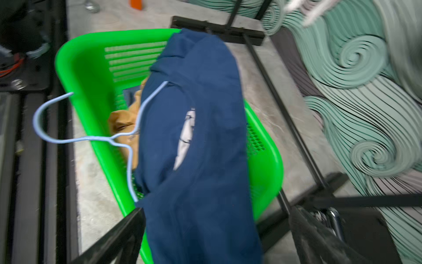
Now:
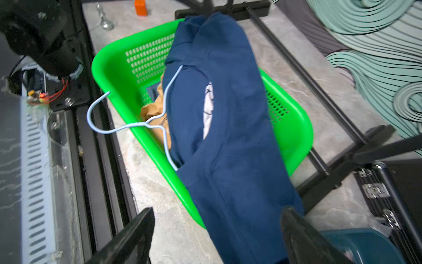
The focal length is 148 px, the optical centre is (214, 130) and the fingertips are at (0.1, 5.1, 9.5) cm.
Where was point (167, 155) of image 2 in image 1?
[127, 179]
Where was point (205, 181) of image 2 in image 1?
[167, 219]
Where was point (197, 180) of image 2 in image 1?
[158, 217]
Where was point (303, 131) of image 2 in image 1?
[275, 173]
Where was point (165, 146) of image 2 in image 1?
[128, 167]
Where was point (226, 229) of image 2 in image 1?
out of view
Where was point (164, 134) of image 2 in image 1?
[130, 154]
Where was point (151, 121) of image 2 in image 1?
[118, 137]
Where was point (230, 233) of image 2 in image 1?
out of view
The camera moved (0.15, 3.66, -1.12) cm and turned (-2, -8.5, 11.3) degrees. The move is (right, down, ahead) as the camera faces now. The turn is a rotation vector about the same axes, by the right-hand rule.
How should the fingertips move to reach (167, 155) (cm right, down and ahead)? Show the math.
Same point in image 1: (127, 179)
Lens distortion: small
Corrected for the turn = (127, 179) rotated by (2, 8.5, -11.3) degrees = (165, 183)
Shift in y = 183 - 155 = 28 px
Pixels from centre = 183 - 130 = 53 px
Depth = (focal length · move down - pixels from centre · move ahead) / shift = (148 · 3.66 - 53 · (-1.12)) / 28 = (541.68 - (-59.36)) / 28 = 601.04 / 28 = 21.5 cm
Right of the camera ≈ -6.9 cm
Down from the camera ≈ 3.4 cm
Offset = (right, down, depth) - fingertips = (-6.9, 3.4, 21.5) - (0.1, 5.1, 9.5) = (-7.0, -1.7, 12.0) cm
Between the fingers? no
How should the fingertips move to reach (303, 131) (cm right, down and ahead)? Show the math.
Same point in image 1: (275, 173)
Lens distortion: small, but non-square pixels can throw off triangulation
Depth by eye ≈ 28.2 cm
Right of the camera = (x - centre x) · depth / focal length = (303 - 214) · 28.2 / 148 = 17.0 cm
Down from the camera = (y - centre y) · depth / focal length = (131 - 130) · 28.2 / 148 = 0.2 cm
Offset = (right, down, depth) - fingertips = (17.0, 0.2, 28.2) - (0.1, 5.1, 9.5) = (16.9, -4.9, 18.7) cm
Between the fingers? no
